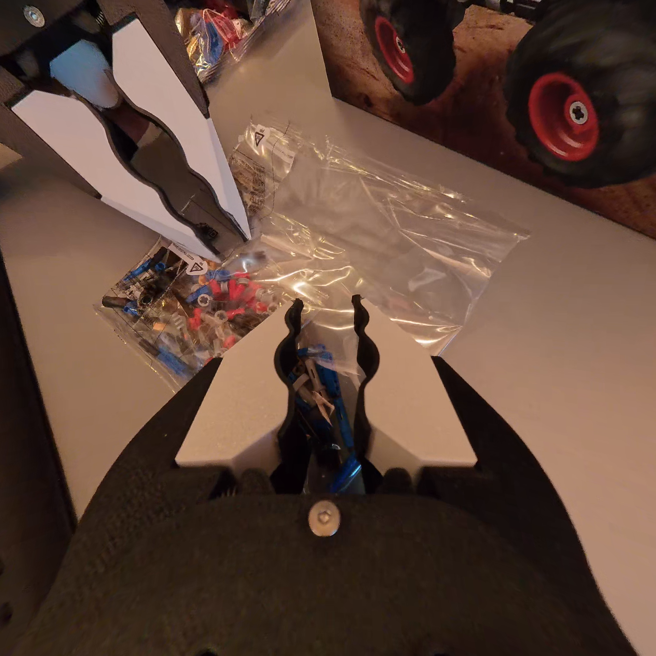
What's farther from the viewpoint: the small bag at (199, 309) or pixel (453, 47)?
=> small bag at (199, 309)
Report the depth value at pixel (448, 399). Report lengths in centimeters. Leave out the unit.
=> 7.9
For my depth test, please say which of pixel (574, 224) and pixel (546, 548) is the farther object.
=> pixel (574, 224)
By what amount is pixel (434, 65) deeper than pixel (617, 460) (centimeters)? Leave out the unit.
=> 2.1
